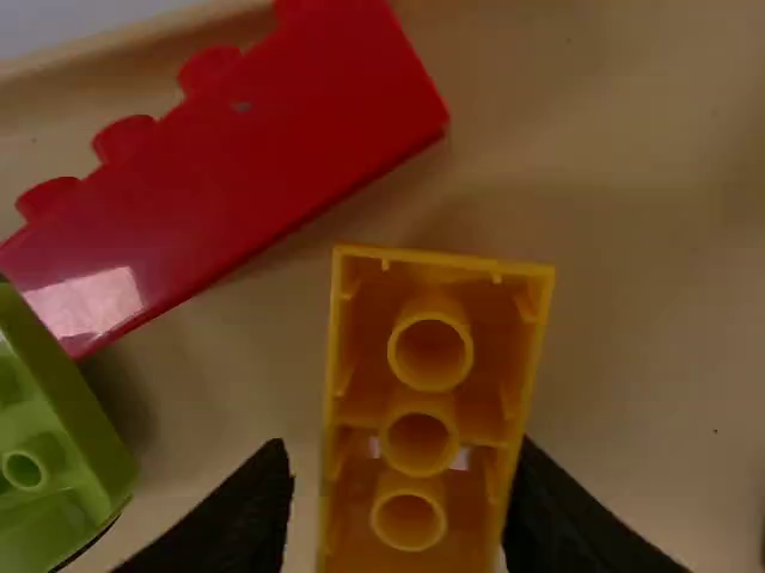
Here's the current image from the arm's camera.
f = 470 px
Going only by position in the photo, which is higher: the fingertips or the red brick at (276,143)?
the red brick at (276,143)
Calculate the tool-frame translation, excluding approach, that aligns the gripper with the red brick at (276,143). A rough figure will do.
left: 2 centimeters and up: 6 centimeters
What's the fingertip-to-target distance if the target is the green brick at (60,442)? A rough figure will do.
about 6 centimeters
